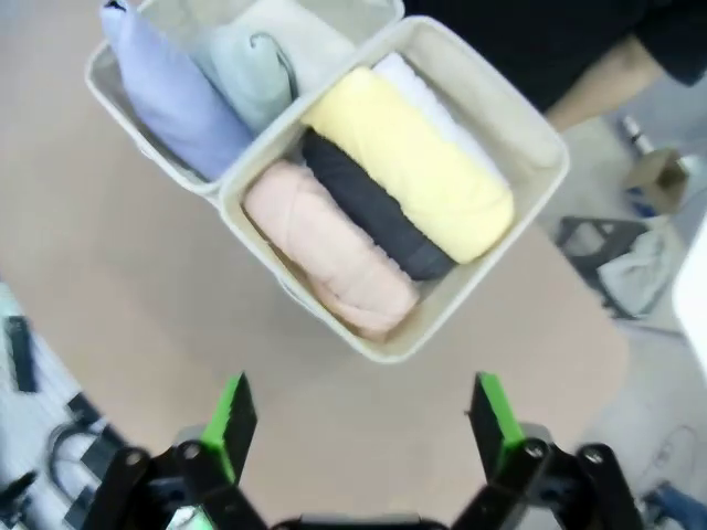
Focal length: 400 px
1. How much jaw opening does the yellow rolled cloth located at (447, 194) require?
7 centimeters
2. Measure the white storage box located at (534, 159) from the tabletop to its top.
14 centimeters
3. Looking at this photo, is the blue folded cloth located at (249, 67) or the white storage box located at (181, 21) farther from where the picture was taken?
the white storage box
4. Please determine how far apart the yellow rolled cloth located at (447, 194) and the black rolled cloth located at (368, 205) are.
9 centimeters
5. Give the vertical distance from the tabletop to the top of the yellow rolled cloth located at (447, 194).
14 centimeters
